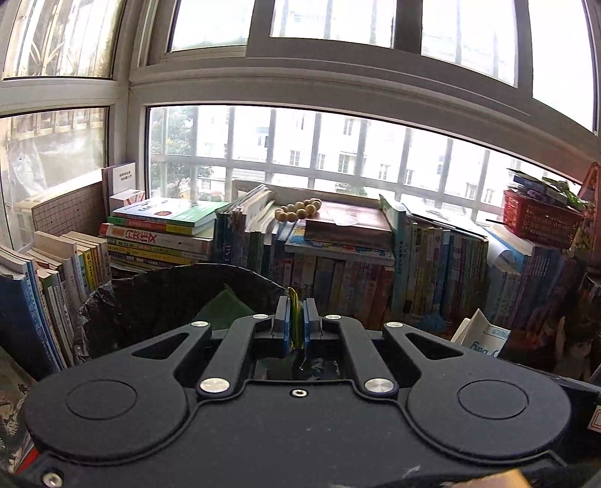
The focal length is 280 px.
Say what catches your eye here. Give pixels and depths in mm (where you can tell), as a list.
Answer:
- black plastic bag (158, 297): 381 mm
- thin yellow-green foil wrapper (295, 317)
- green paper sheet (225, 312): 389 mm

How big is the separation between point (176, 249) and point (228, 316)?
0.680 feet

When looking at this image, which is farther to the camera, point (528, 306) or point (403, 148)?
point (403, 148)

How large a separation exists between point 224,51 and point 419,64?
19.07 inches

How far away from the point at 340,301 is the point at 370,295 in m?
0.07

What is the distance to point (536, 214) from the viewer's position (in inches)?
17.66

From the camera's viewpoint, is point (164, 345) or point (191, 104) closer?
point (164, 345)

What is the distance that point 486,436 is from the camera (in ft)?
0.12

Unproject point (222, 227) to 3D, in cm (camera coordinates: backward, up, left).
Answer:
(-49.2, 1.6, 13.7)

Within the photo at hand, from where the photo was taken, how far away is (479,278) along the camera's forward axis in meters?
0.53

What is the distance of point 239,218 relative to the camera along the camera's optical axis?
48.5cm

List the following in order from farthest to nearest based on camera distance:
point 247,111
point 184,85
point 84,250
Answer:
point 247,111
point 184,85
point 84,250

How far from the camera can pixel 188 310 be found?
1.299 feet

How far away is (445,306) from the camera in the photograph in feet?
1.84

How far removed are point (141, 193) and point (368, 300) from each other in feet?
2.12

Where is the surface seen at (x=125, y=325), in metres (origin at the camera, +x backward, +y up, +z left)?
(-0.337, -0.129, 0.252)

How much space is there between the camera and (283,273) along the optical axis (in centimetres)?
54.5

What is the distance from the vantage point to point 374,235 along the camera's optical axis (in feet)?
1.70
